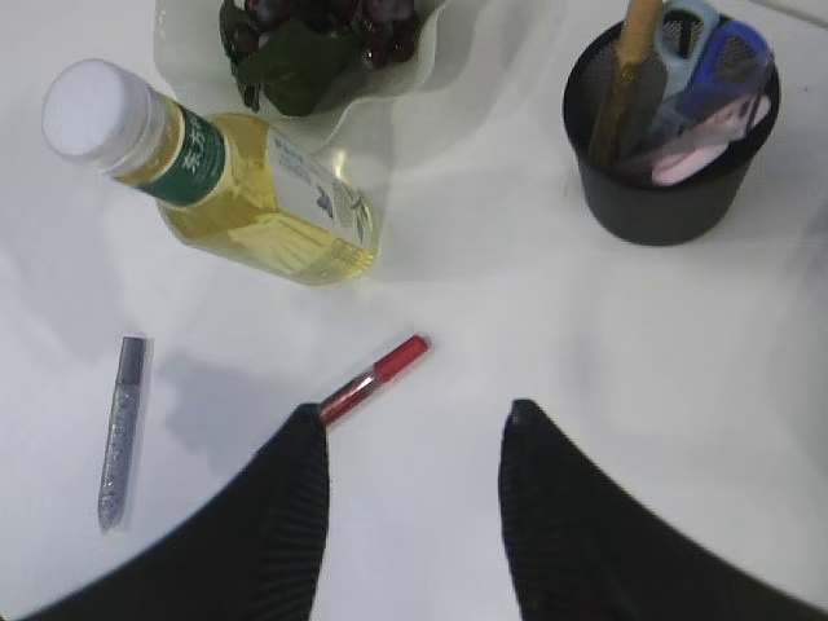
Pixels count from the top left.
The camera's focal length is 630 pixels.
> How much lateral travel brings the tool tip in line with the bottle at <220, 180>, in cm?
left: 7.9 cm
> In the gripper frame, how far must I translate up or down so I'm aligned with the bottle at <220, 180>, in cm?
up: 0.1 cm
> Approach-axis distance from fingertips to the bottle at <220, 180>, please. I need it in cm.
17.2 cm
